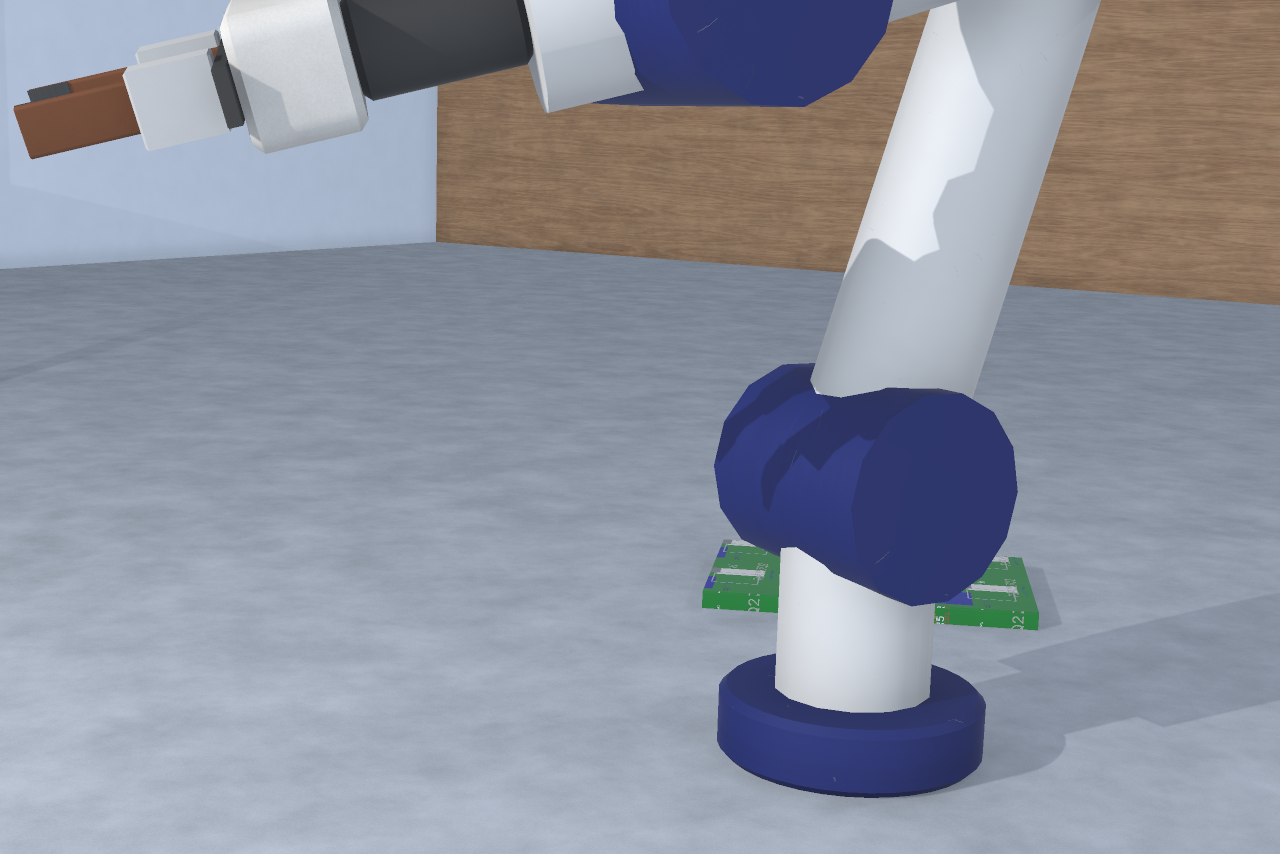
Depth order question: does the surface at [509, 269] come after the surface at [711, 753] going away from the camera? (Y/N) Y
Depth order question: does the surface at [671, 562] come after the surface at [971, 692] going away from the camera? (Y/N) Y
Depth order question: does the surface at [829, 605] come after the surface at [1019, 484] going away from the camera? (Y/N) N
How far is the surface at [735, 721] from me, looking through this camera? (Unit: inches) 34.5 inches
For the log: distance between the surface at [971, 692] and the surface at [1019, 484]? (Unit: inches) 29.7 inches
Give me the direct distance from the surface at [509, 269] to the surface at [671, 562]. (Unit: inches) 104.3 inches
